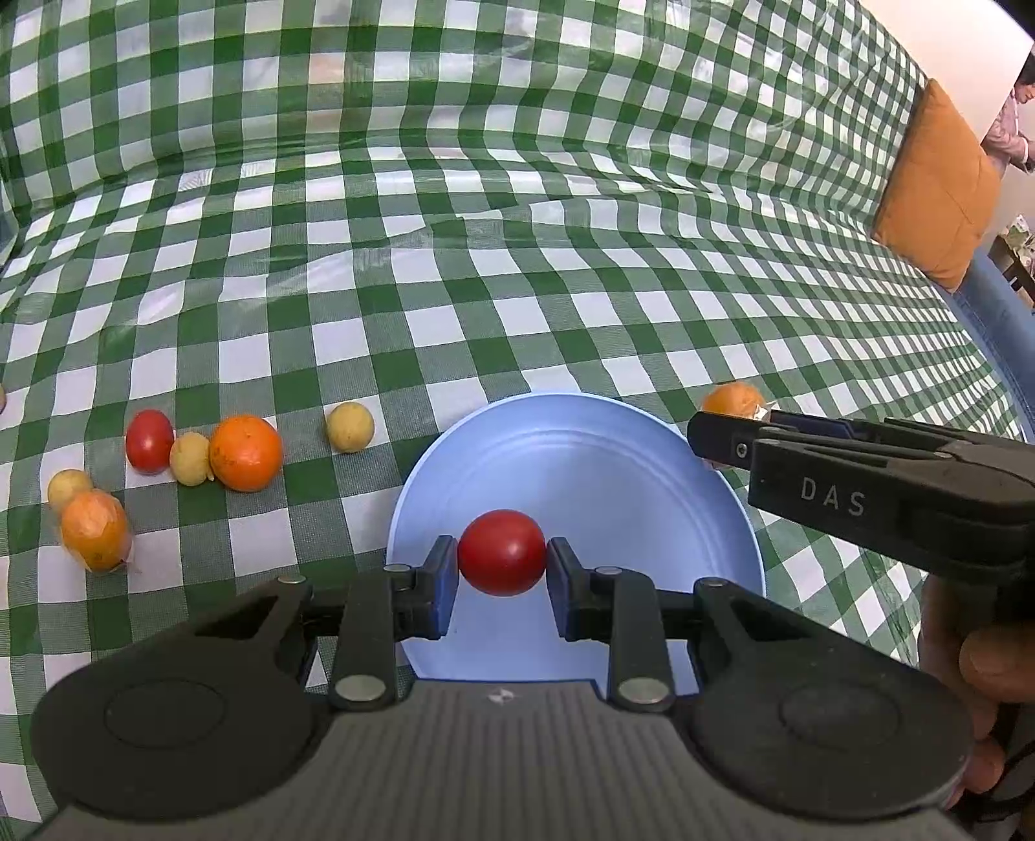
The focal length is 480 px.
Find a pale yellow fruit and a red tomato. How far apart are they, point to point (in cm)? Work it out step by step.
Pale yellow fruit: pixel (350, 424), depth ≈ 24.2 cm
Red tomato: pixel (501, 556), depth ≈ 13.6 cm
Offset across the image ≈ 8.9 cm
Depth offset = 24.2 - 13.6 = 10.6 cm
Straight-line distance = √(offset across the image² + depth offset²) = √(8.9² + 10.6²) = 13.8 cm
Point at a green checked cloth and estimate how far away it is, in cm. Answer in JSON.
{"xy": [422, 211], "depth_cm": 36.9}
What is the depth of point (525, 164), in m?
0.43
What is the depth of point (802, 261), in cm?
53.2
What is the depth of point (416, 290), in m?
0.32
